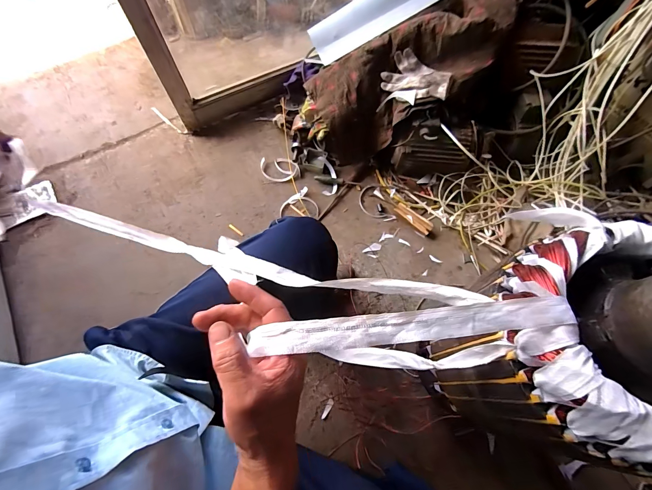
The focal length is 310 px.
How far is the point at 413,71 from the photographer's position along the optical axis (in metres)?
0.912

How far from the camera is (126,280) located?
36.18 inches

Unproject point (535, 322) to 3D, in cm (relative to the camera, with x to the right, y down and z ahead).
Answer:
(17.9, 6.6, 26.5)

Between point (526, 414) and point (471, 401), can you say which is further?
point (471, 401)

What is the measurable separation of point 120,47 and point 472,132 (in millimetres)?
1519

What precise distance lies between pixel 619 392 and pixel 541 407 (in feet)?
0.214

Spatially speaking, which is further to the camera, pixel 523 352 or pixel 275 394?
pixel 523 352

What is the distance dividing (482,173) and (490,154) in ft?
0.217

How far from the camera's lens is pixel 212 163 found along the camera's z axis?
1.118 metres

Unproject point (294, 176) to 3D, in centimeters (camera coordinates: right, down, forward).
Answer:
(-10.8, -23.9, 108.2)

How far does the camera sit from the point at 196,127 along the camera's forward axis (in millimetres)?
1145

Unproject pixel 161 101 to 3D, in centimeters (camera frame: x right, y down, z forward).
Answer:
(-63.8, -55.9, 120.6)

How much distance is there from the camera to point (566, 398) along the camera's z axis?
25.8 centimetres

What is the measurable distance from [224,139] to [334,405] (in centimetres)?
96.4

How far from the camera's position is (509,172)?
1.043 metres

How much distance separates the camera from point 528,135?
3.196 ft

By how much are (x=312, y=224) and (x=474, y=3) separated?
84.4 centimetres

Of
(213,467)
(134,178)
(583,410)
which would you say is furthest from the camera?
(134,178)

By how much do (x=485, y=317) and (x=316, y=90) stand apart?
0.868 meters

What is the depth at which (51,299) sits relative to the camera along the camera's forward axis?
866 millimetres

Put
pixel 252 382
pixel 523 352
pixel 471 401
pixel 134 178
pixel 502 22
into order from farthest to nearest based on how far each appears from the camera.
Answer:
pixel 134 178 → pixel 502 22 → pixel 471 401 → pixel 523 352 → pixel 252 382

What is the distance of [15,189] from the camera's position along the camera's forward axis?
1014 millimetres

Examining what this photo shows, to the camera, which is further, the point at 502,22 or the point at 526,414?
the point at 502,22
